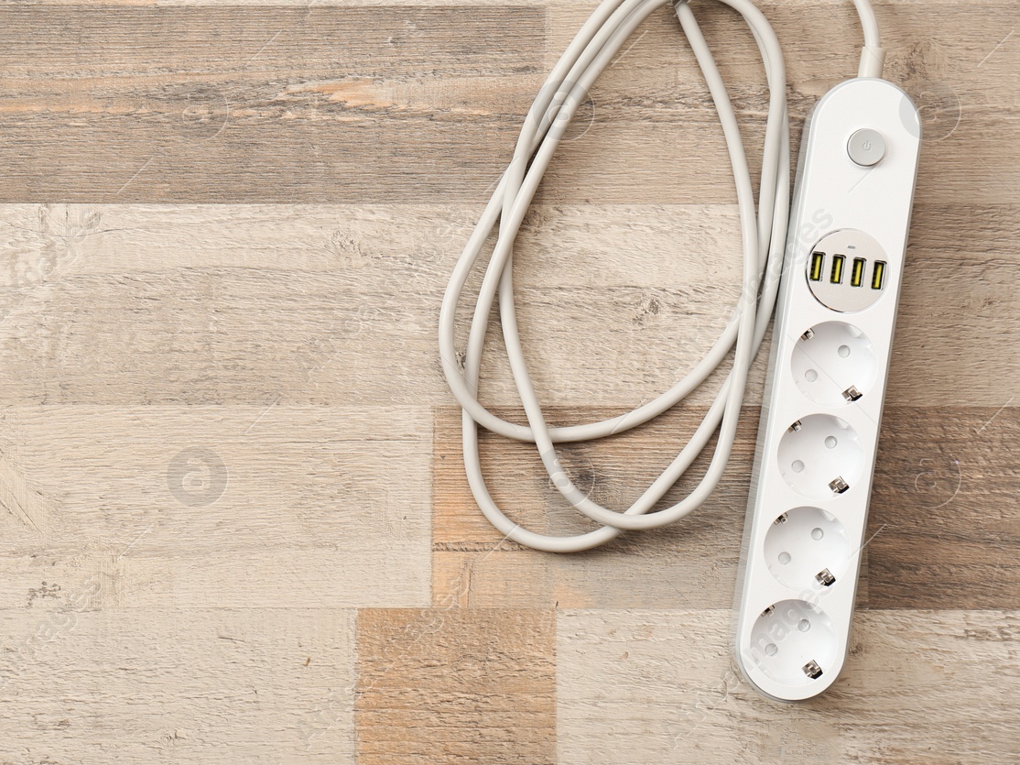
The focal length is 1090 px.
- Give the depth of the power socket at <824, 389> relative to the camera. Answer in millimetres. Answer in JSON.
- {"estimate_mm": 514}
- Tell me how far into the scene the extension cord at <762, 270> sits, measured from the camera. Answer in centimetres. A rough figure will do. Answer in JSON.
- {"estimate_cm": 52}
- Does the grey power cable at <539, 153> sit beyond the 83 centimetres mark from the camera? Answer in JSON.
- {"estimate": false}
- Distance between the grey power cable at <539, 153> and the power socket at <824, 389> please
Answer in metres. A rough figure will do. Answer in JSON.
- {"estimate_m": 0.17}
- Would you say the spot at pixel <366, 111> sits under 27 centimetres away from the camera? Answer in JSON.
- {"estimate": false}
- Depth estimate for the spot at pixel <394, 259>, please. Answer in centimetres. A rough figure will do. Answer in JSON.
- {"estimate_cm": 53}
